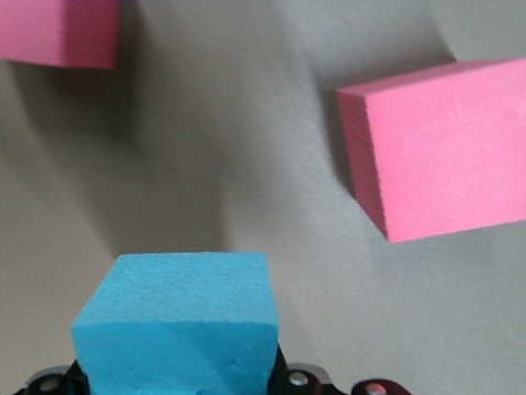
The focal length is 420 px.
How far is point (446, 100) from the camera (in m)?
0.149
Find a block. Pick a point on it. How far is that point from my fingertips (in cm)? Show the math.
Where the fingertips would meet: at (186, 338), depth ~ 16.4 cm
Block: at (174, 335), depth ~ 11.1 cm
Ahead = object depth - fingertip depth = 11.1 - 16.4 = -5.3 cm
Right of the fingertips ~ 0.0 cm
Down from the fingertips ~ -2.0 cm
Total distance = sqrt(ahead**2 + right**2 + down**2) = sqrt((-5.3)**2 + 0.0**2 + (-2.0)**2) = 5.7 cm
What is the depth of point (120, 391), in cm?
11.5
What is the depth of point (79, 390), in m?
0.116
